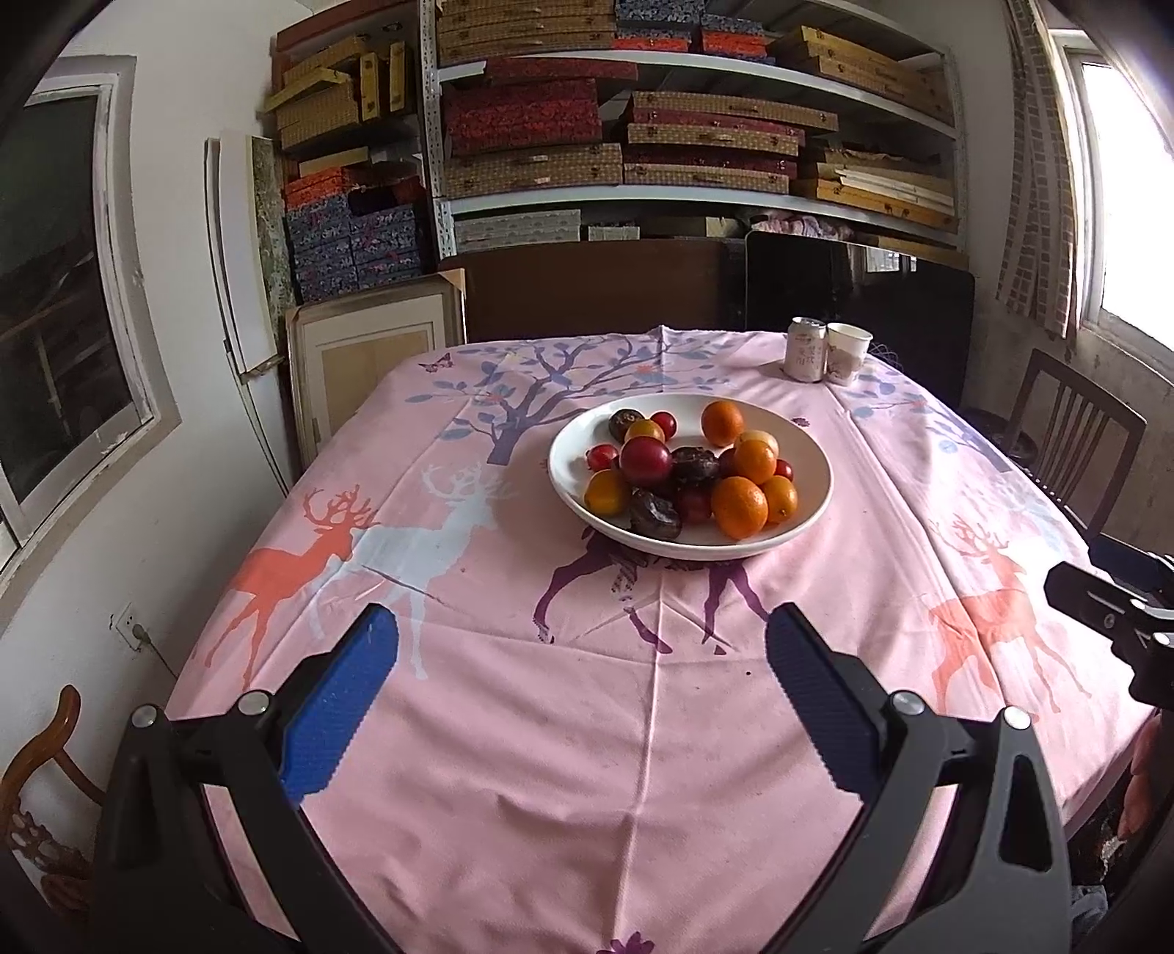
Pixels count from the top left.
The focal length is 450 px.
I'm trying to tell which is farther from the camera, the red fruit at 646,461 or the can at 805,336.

can

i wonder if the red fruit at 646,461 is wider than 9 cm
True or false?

False.

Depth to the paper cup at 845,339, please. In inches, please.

22

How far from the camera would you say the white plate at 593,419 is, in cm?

47

